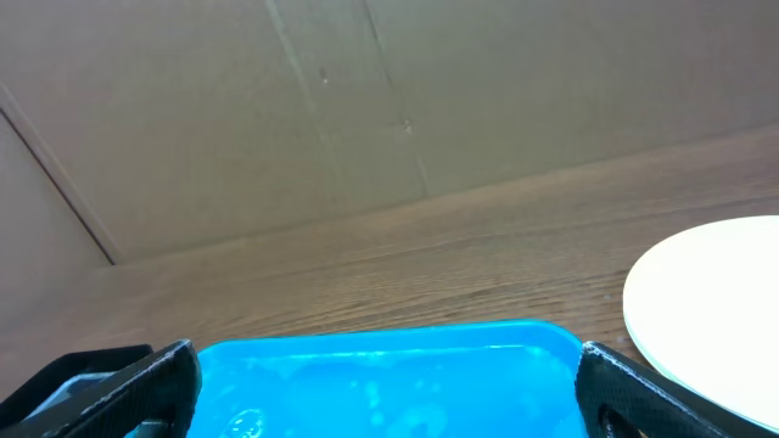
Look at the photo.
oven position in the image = Oven not visible
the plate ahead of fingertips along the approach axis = 6.4 inches
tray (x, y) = <390, 377>
